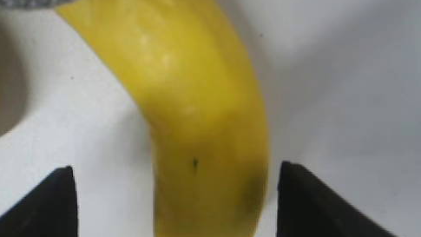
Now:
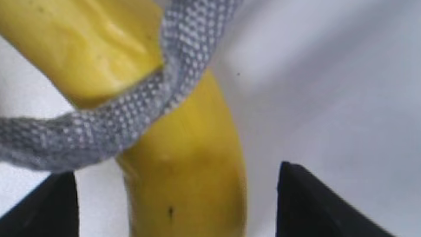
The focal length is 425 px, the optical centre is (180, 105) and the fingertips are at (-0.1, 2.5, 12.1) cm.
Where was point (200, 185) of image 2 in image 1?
[223, 139]
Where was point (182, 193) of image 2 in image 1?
[207, 145]
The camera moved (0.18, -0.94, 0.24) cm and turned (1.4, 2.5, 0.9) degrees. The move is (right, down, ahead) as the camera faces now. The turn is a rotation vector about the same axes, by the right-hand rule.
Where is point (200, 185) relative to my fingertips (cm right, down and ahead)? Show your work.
Match in image 1: (223, 139)
Lens distortion: small
With the camera's turn undone = (223, 139) rotated by (-1.4, -2.5, -0.9) degrees = (205, 149)
Parallax in y = 149 - 185 = -36 px
Pixels from centre = 149 - 105 = 44 px
Depth = (focal length · move down - pixels from centre · move ahead) / parallax = (425 · (-0.94) - 44 · 0.24) / (-36) = (-399.5 - 10.56) / (-36) = -410.06 / (-36) = 11.4 cm
Right of the camera = (x - centre x) · depth / focal length = (200 - 180) · 11.4 / 425 = 0.5 cm
Down from the camera = (y - centre y) · depth / focal length = (185 - 105) · 11.4 / 425 = 2.1 cm
From the fingertips = (right, down, depth) - fingertips = (0.5, 2.1, 11.4) - (-0.1, 2.5, 12.1) = (0.6, -0.4, -0.7) cm
Between the fingers? yes
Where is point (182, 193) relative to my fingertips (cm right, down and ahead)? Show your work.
Match in image 1: (207, 145)
Lens distortion: small
With the camera's turn undone = (207, 145) rotated by (-1.4, -2.5, -0.9) degrees = (189, 155)
Parallax in y = 155 - 193 = -38 px
Pixels from centre = 155 - 105 = 50 px
Depth = (focal length · move down - pixels from centre · move ahead) / parallax = (425 · (-0.94) - 50 · 0.24) / (-38) = (-399.5 - 12) / (-38) = -411.5 / (-38) = 10.8 cm
Right of the camera = (x - centre x) · depth / focal length = (182 - 180) · 10.8 / 425 = 0.1 cm
Down from the camera = (y - centre y) · depth / focal length = (193 - 105) · 10.8 / 425 = 2.2 cm
From the fingertips = (right, down, depth) - fingertips = (0.1, 2.2, 10.8) - (-0.1, 2.5, 12.1) = (0.2, -0.3, -1.3) cm
Between the fingers? yes
